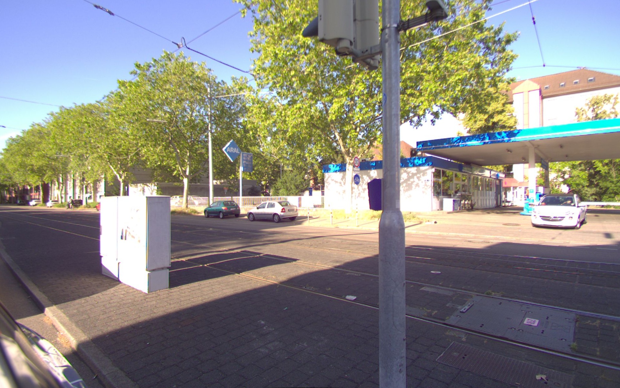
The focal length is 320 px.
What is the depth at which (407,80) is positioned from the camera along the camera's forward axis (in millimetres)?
1968

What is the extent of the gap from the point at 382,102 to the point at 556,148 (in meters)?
27.4

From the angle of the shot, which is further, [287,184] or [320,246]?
[287,184]

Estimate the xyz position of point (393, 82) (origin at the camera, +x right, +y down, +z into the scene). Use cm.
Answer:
(52, -63, 189)

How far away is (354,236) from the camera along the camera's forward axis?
12205 mm

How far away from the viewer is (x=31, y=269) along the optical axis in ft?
21.5

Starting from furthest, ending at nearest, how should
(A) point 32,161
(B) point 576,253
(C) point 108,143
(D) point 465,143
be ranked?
1. (A) point 32,161
2. (C) point 108,143
3. (D) point 465,143
4. (B) point 576,253

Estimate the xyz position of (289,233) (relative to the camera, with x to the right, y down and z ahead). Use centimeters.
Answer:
(-64, 156, 1274)

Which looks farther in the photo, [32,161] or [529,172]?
[32,161]

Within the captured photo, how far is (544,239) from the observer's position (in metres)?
11.8

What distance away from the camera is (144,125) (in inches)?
1148

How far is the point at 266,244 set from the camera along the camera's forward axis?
961 cm

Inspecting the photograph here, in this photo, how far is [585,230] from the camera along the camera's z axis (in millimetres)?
13322

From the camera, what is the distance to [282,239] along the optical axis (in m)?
10.8

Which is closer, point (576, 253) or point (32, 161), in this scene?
point (576, 253)

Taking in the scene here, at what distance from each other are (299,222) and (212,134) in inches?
752

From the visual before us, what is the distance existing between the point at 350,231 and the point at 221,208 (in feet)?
45.5

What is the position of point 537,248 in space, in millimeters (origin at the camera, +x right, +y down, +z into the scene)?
(6377, 1474, 8863)

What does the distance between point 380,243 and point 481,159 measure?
24004 mm

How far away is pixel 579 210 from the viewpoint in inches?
550

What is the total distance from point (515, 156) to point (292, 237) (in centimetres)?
2454

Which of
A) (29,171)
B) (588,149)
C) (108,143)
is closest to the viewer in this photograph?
(588,149)

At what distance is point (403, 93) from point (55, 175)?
74413 millimetres
